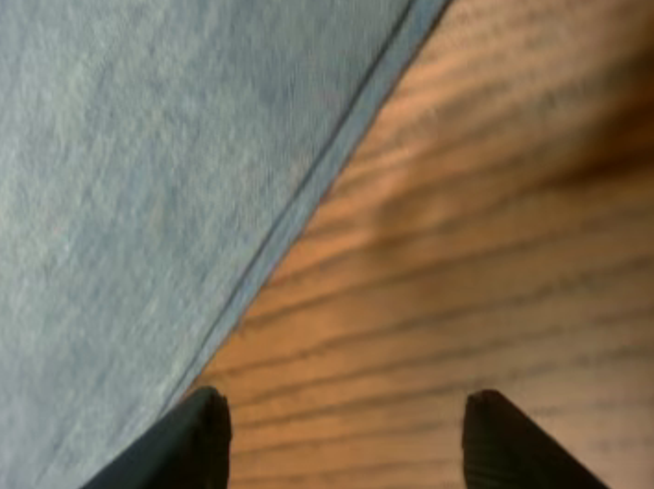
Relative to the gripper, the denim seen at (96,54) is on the left.
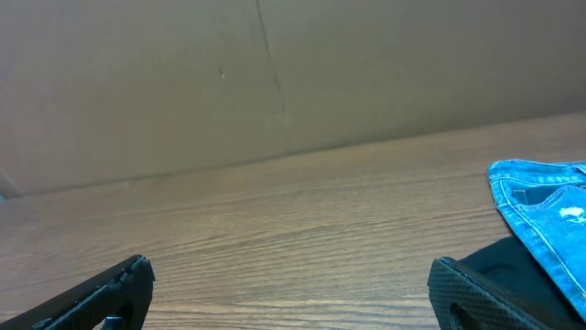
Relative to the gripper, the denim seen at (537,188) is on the right.
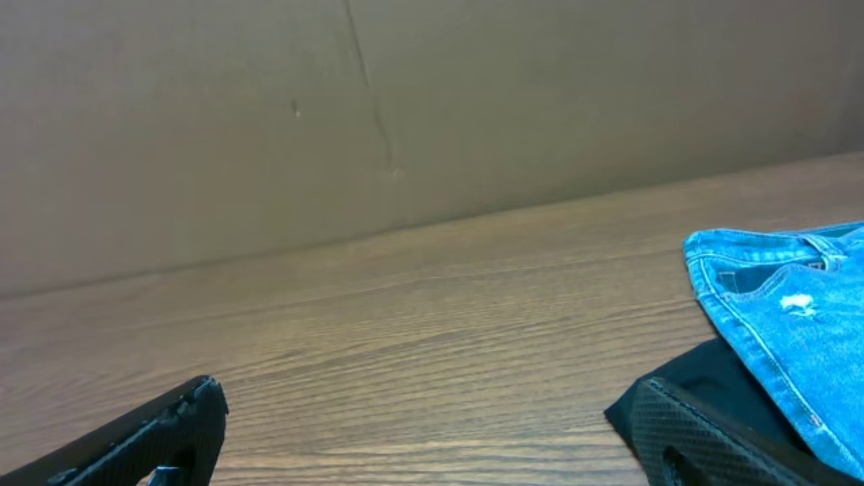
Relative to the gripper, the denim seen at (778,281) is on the right.
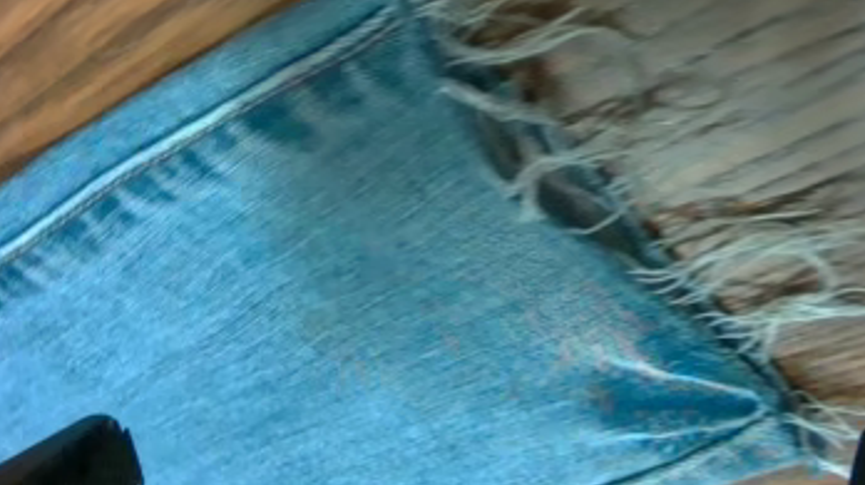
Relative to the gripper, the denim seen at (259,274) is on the left.
